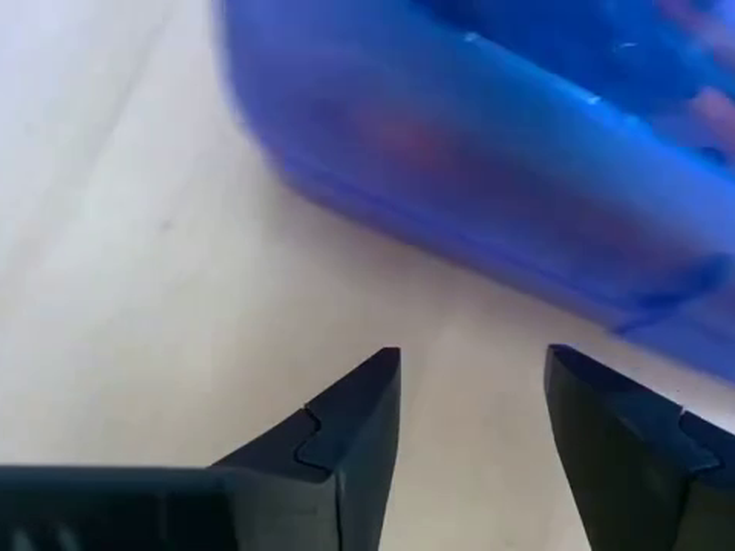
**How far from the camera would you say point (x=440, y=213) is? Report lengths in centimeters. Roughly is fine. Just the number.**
9

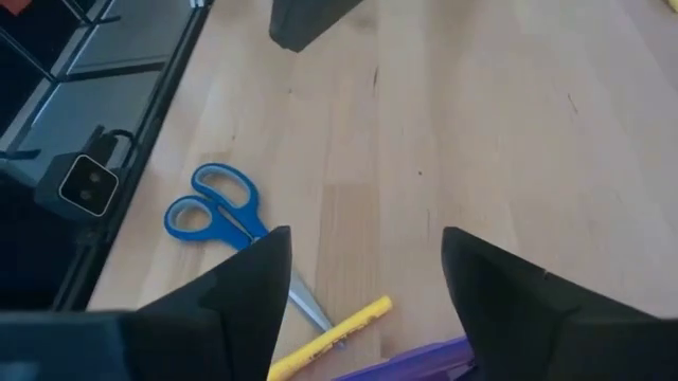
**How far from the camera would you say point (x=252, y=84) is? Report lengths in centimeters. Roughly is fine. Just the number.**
37

